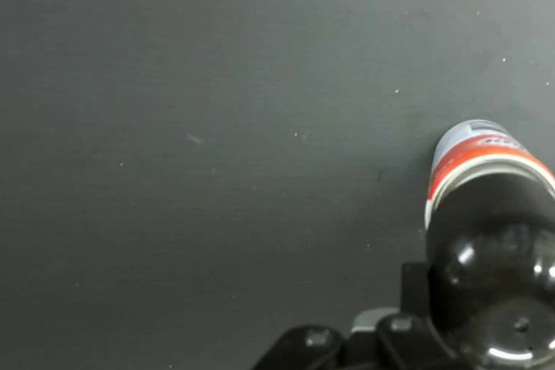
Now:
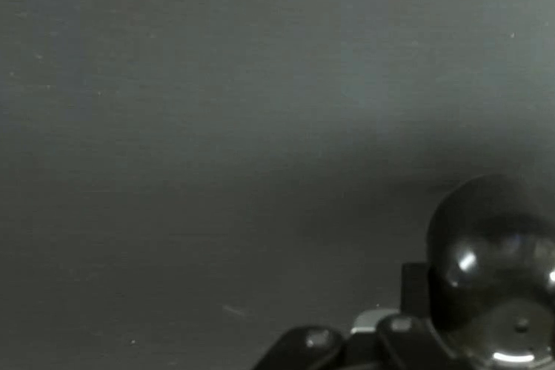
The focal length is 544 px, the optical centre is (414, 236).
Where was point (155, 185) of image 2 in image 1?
[141, 38]
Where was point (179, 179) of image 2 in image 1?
[158, 34]
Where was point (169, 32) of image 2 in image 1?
out of view
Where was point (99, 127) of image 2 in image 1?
out of view
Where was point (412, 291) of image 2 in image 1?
on the gripper
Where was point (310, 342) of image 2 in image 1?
on the gripper
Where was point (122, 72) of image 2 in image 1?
out of view
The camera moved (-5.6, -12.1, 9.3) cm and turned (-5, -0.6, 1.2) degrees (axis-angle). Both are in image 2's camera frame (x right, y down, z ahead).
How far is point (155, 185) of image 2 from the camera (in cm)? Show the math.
Match in image 1: (141, 38)
Lens distortion: small
With the camera's turn undone = (141, 38) rotated by (5, 0.6, -1.2) degrees = (134, -10)
Shift in y = -10 − 185 = -195 px
Pixels from centre = -10 − 236 = -246 px
Depth = (focal length × move down − pixels from centre × move ahead) / shift = (544 × (-12.1) − (-246) × 9.3) / (-195) = (-6582.4 − (-2287.8)) / (-195) = -4294.6 / (-195) = 22.0 cm
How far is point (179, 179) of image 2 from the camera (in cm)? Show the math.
Match in image 1: (158, 34)
Lens distortion: small
With the camera's turn undone = (158, 34) rotated by (5, 0.6, -1.2) degrees = (151, -15)
Shift in y = -15 − 179 = -194 px
Pixels from centre = -15 − 236 = -251 px
Depth = (focal length × move down − pixels from centre × move ahead) / shift = (544 × (-12.1) − (-251) × 9.3) / (-194) = (-6582.4 − (-2334.3)) / (-194) = -4248.1 / (-194) = 21.9 cm
